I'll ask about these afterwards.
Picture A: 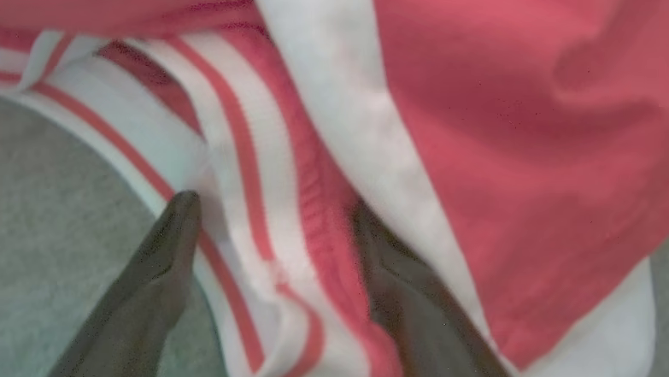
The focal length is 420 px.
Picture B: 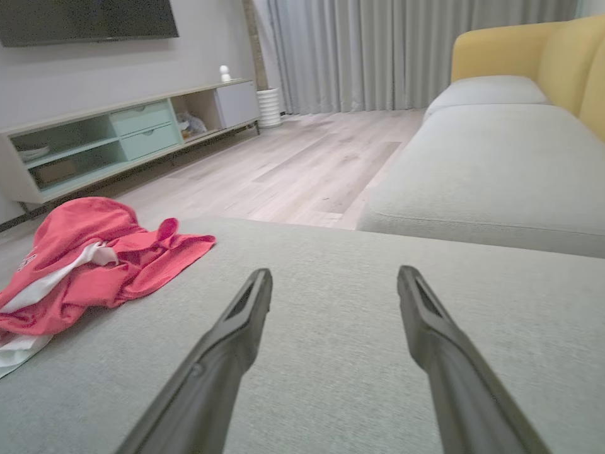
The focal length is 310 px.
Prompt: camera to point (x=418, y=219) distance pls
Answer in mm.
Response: Approximately 575 mm

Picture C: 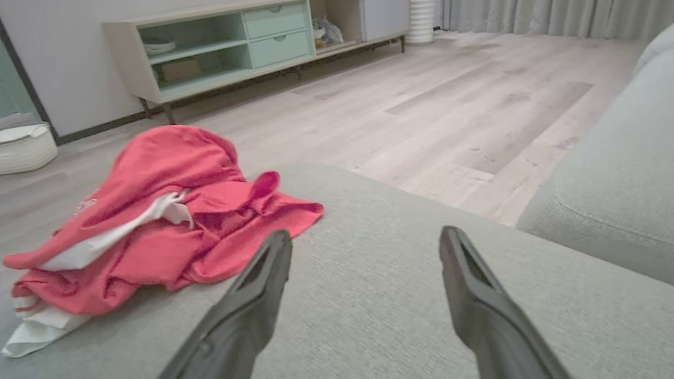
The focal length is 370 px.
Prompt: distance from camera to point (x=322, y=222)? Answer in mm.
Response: Approximately 406 mm

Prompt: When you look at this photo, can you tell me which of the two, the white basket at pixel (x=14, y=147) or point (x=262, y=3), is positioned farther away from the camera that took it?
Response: Point (x=262, y=3)

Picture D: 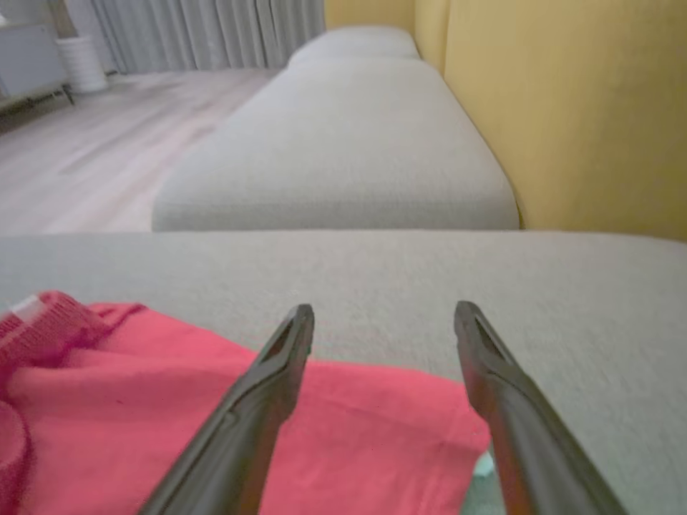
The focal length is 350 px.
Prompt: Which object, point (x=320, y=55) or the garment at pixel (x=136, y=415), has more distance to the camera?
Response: Point (x=320, y=55)

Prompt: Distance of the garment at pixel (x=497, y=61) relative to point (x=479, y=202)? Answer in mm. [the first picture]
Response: Approximately 26 mm

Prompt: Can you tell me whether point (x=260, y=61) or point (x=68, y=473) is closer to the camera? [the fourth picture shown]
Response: Point (x=68, y=473)

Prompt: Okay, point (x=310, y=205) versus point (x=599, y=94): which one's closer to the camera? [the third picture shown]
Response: Point (x=310, y=205)

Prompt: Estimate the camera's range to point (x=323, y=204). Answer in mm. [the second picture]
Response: Approximately 1517 mm

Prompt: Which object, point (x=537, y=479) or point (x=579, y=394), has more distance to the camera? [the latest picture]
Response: Point (x=579, y=394)

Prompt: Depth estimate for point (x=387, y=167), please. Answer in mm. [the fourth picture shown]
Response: Approximately 532 mm

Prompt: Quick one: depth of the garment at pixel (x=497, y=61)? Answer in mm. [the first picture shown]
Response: Approximately 77 mm

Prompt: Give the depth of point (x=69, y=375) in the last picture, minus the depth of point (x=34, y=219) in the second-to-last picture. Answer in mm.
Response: -1125 mm

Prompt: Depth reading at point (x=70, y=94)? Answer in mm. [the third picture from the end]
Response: Approximately 2111 mm

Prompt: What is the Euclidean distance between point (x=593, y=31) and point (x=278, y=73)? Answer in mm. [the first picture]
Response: Approximately 61 mm

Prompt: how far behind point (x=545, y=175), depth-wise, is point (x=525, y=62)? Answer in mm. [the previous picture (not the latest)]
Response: Approximately 1272 mm

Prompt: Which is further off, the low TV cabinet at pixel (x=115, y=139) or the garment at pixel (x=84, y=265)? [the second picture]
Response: The low TV cabinet

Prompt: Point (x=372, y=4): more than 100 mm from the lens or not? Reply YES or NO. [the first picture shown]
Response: NO

